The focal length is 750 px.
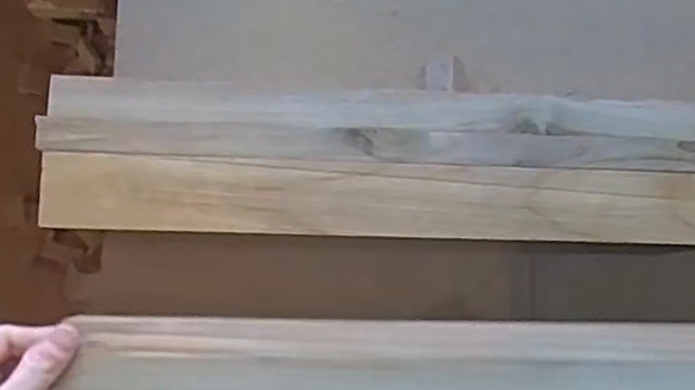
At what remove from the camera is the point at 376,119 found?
1.568 feet

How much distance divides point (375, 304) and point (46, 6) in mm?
965

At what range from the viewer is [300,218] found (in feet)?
1.554

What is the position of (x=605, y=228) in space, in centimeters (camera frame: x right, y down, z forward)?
(16.5, 2.1, 46.5)

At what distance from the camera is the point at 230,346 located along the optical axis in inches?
19.17

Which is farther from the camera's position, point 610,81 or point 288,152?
point 610,81

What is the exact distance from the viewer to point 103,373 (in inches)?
18.70

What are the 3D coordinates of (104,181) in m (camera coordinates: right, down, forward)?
(-0.147, -0.008, 0.474)

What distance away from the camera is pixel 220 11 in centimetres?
53.1

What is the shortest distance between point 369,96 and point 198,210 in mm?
129

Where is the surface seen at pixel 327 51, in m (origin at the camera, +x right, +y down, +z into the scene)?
(-0.013, -0.101, 0.531)

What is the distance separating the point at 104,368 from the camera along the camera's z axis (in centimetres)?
47.5

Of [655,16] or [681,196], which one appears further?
[655,16]

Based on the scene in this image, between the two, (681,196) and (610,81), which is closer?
(681,196)

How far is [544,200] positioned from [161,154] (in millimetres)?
241

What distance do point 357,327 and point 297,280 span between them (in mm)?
58

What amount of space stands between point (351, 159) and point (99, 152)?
0.154m

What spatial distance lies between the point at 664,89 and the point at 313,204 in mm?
271

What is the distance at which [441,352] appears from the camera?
48.3 centimetres

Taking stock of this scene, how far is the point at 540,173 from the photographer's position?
0.472 m

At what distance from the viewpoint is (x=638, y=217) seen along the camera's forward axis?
46.7cm
